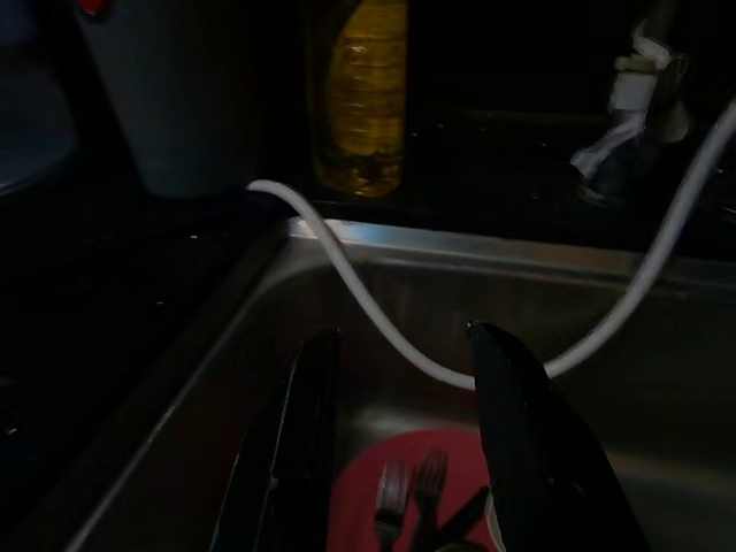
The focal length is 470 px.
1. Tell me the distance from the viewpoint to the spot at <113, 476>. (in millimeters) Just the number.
218
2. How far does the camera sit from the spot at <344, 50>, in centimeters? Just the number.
35
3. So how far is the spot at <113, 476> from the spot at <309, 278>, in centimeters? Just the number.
19
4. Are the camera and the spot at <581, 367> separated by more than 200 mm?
yep
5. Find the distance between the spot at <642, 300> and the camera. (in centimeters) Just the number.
32
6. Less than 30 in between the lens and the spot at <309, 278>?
yep
